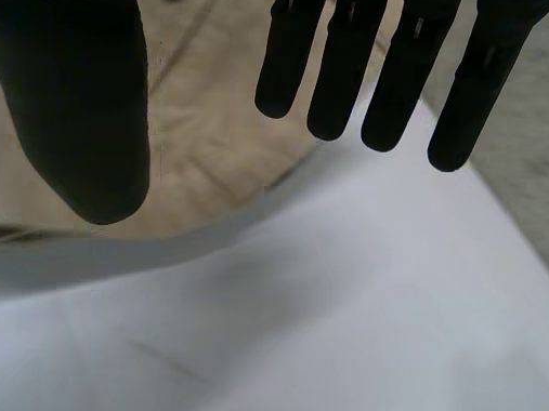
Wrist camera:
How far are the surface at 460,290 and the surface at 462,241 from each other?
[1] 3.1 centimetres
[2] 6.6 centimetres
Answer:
[2]
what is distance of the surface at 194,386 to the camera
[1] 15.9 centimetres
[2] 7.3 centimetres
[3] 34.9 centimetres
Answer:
[3]
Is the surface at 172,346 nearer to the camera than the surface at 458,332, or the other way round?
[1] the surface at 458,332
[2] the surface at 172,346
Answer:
[2]
